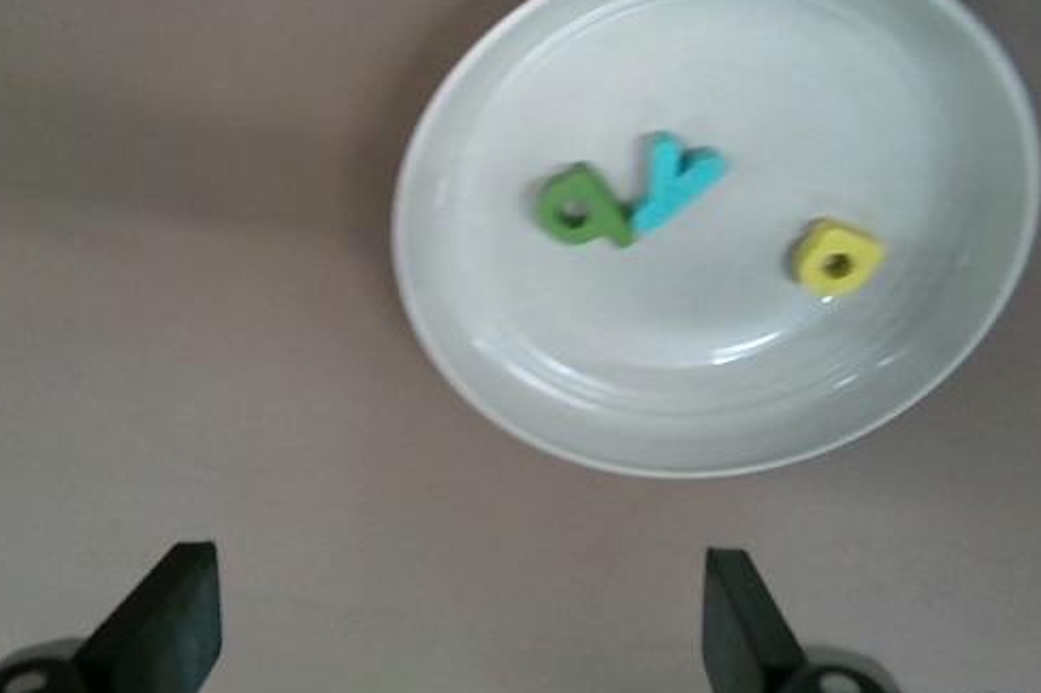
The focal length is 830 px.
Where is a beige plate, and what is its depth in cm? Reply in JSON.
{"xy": [540, 391], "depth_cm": 31.0}
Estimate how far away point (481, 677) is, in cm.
44.0
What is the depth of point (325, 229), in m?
0.29
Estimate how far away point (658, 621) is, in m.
0.41
